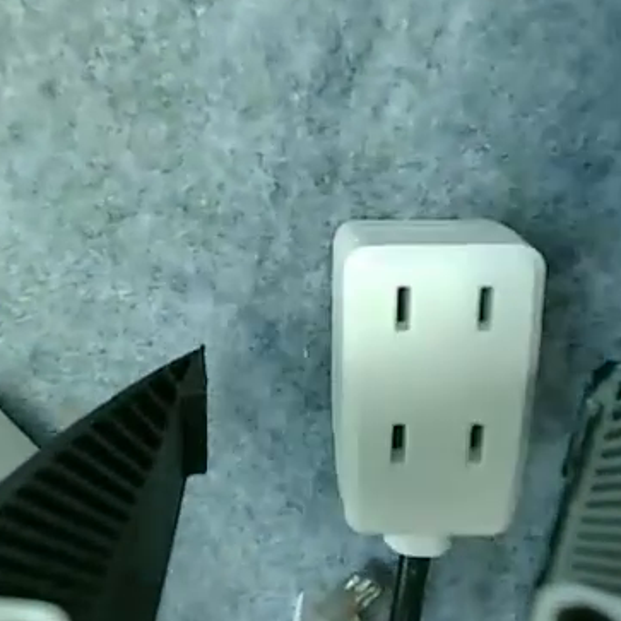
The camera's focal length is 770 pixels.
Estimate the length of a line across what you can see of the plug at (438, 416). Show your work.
Real span ≈ 5.7 cm
Opposite edges: (438, 221), (438, 553)
Span in pixels = 553 - 221 = 332 px
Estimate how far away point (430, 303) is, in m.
0.111
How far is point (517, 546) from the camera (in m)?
0.159
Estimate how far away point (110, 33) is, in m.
0.120
